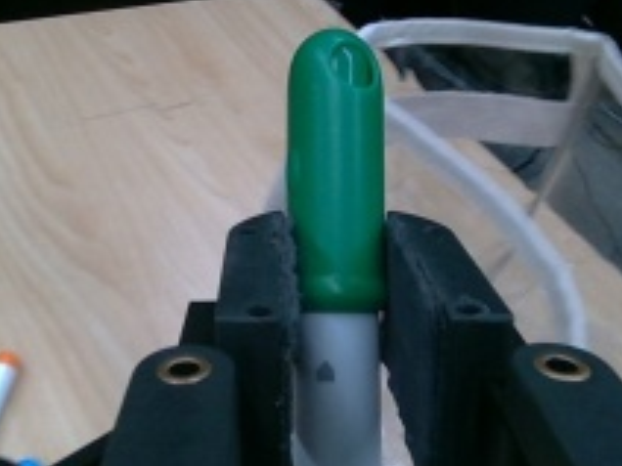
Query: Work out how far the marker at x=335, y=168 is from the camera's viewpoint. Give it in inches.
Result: About 3.8 in
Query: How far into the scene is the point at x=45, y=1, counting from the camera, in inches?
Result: About 46.7 in
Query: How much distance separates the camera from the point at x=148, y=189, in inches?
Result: About 17.8 in
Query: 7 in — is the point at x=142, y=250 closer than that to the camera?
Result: No
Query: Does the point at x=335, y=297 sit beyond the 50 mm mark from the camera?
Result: Yes
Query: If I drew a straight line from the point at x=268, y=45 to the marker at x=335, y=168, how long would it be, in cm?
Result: About 54.7 cm
